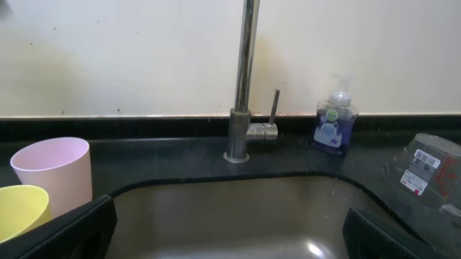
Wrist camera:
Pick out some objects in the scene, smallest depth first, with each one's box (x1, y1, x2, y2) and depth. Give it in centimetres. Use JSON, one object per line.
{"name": "pink cup", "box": [10, 137, 92, 218], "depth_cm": 25.5}
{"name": "clear plastic container", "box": [383, 133, 461, 215], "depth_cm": 35.7}
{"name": "metal faucet", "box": [223, 0, 279, 163], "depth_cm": 41.7}
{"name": "stainless steel sink", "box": [106, 176, 392, 259], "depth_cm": 43.6}
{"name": "clear plastic container", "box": [310, 75, 359, 155], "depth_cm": 47.3}

